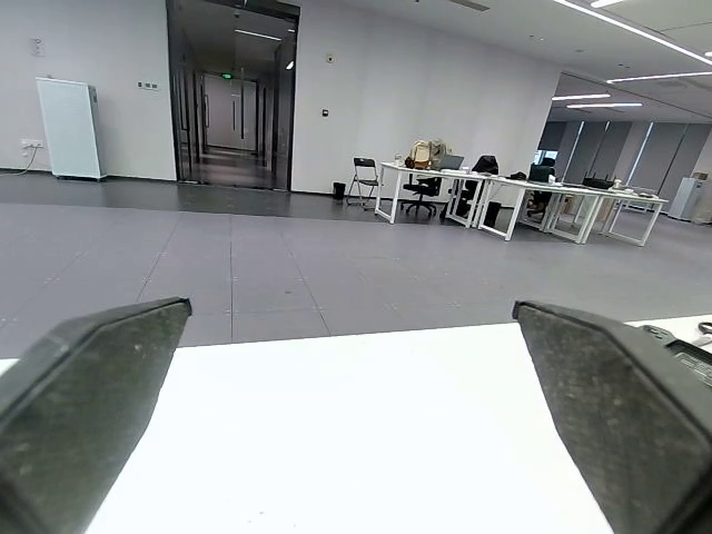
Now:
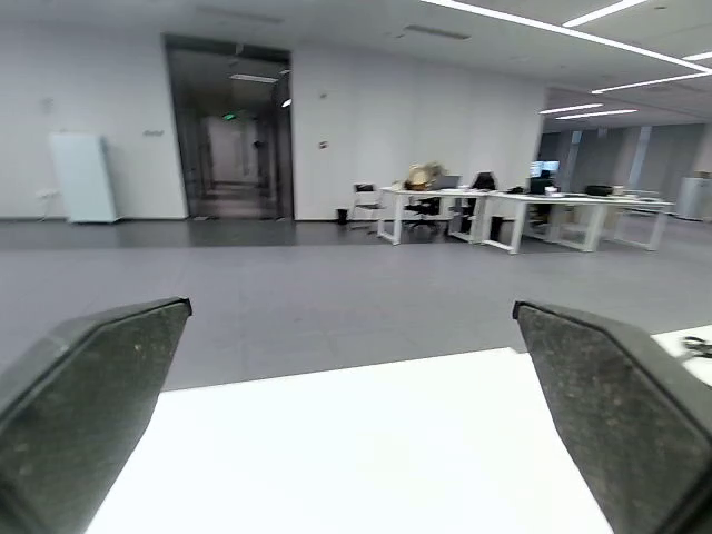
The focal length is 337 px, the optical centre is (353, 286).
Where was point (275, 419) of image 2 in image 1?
[280, 374]
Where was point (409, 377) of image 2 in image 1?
[423, 341]
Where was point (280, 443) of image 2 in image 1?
[287, 398]
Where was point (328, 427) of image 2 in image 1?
[339, 385]
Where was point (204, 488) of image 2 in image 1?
[202, 441]
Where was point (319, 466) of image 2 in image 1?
[331, 424]
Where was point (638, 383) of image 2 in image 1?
on the gripper
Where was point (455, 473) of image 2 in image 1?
[479, 440]
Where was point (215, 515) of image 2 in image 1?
[215, 470]
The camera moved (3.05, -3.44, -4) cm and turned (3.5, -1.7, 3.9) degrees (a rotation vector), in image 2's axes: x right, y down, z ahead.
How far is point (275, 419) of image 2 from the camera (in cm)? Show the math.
Match in image 1: (280, 374)
Lens distortion: small
Without the rotation = (280, 374) rotated by (-3.5, 1.7, -3.9) degrees = (296, 400)
Shift in x = 296 - 275 = 21 px
Pixels from centre = 296 - 353 = -57 px
Depth = (focal length · move right - pixels from centre · move ahead) / shift = (337 · 3.05 - (-57) · (-4)) / 21 = (1027.85 - 228) / 21 = 799.85 / 21 = 38.1 cm
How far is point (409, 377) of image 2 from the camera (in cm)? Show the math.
Match in image 1: (423, 341)
Lens distortion: small
Without the rotation = (423, 341) rotated by (-3.5, 1.7, -3.9) degrees = (439, 357)
Shift in x = 439 - 409 = 30 px
Pixels from centre = 439 - 353 = 86 px
Depth = (focal length · move right - pixels from centre · move ahead) / shift = (337 · 3.05 - 86 · (-4)) / 30 = (1027.85 - (-344)) / 30 = 1371.85 / 30 = 45.7 cm
